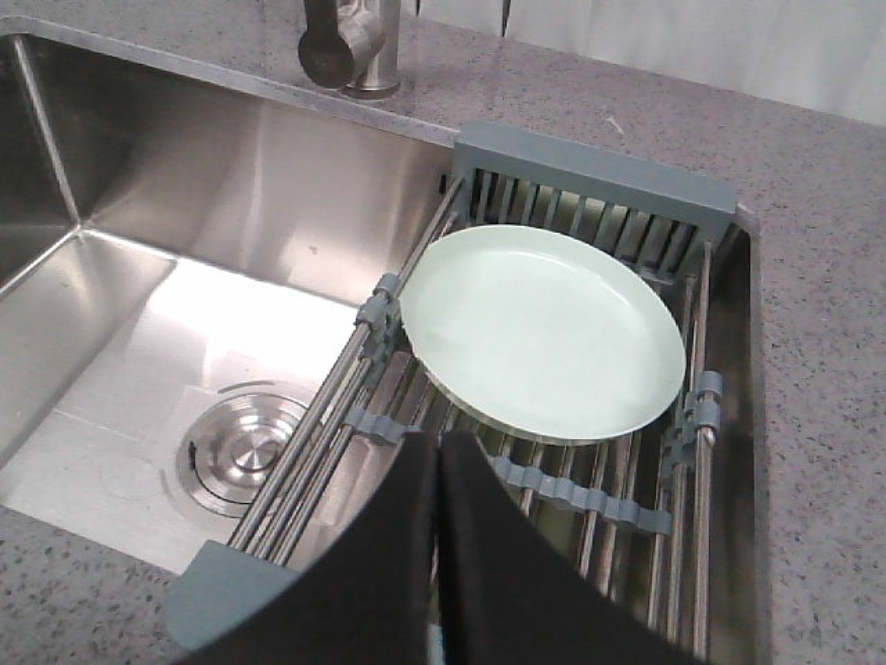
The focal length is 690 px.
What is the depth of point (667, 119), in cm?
52.1
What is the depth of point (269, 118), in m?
0.514
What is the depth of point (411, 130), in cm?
48.7
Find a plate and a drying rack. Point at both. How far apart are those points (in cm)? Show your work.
Plate: pixel (540, 333), depth ~ 43.2 cm
Drying rack: pixel (659, 218), depth ~ 46.0 cm
Gap across the image ~ 11.2 cm
Depth gap = 46.0 - 43.2 = 2.8 cm
Distance = sqrt(gap across the image**2 + depth gap**2) = sqrt(11.2**2 + 2.8**2) = 11.5 cm
